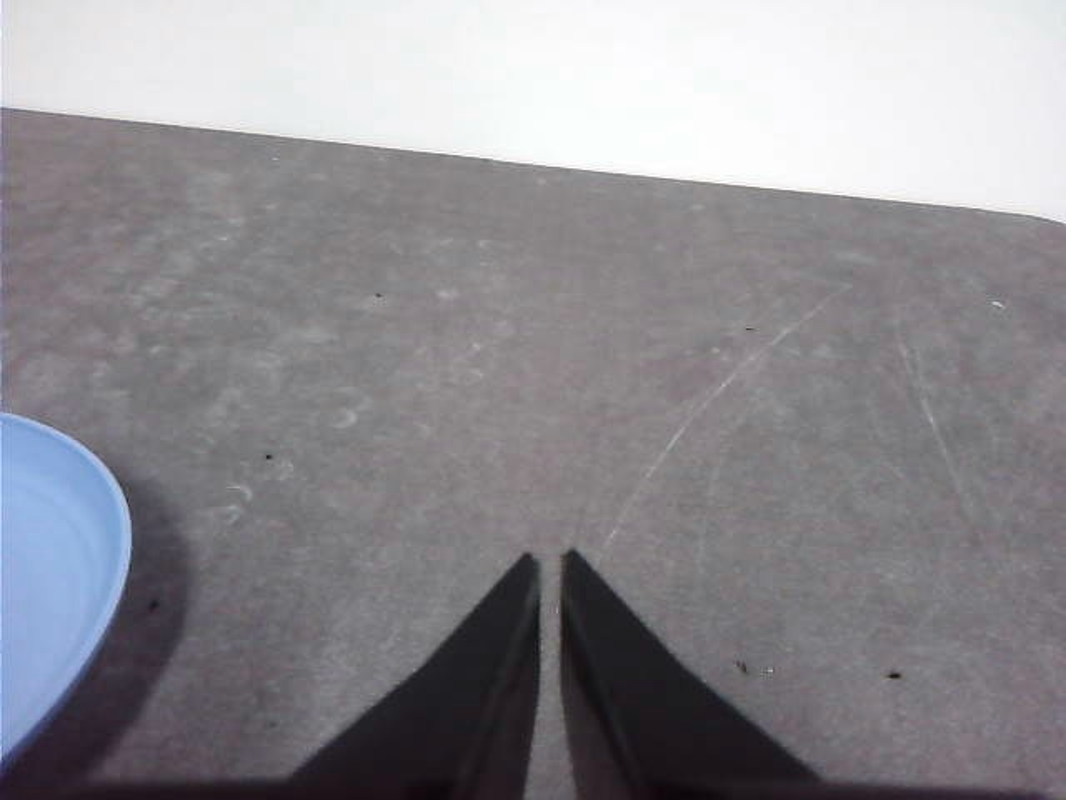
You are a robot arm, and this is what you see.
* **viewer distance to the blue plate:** 26 cm
